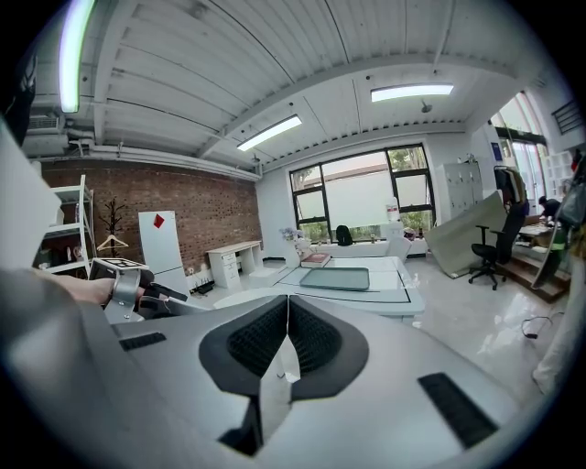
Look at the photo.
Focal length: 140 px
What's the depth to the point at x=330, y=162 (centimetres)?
342.0 centimetres.
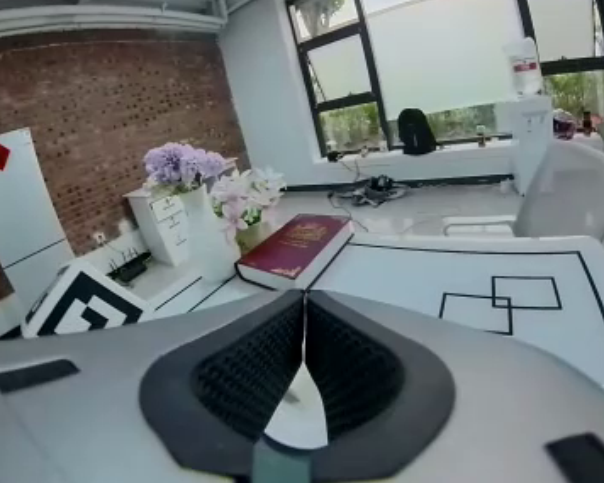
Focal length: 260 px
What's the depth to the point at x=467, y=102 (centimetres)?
214.6 centimetres.
